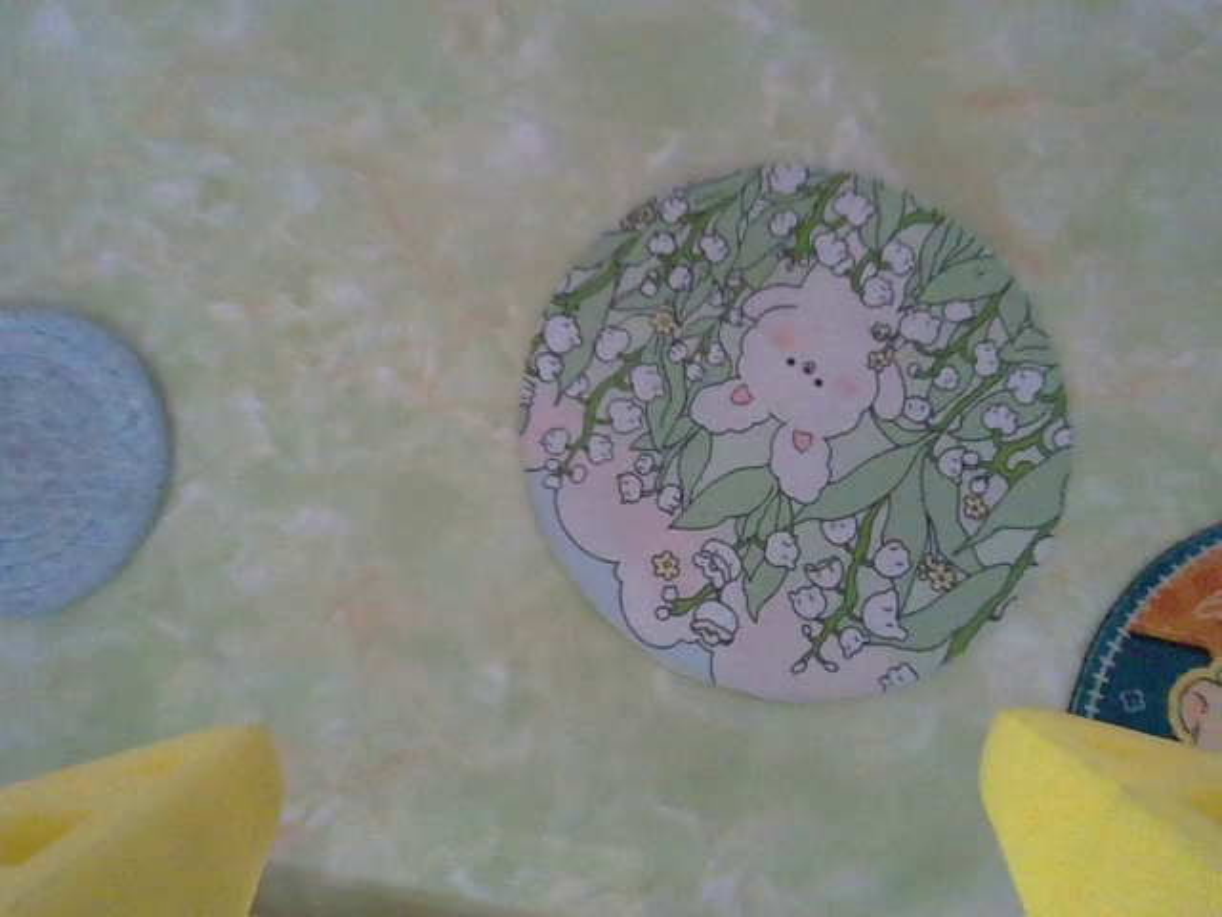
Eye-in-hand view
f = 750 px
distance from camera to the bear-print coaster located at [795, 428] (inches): 9.7
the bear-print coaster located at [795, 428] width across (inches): 7.1
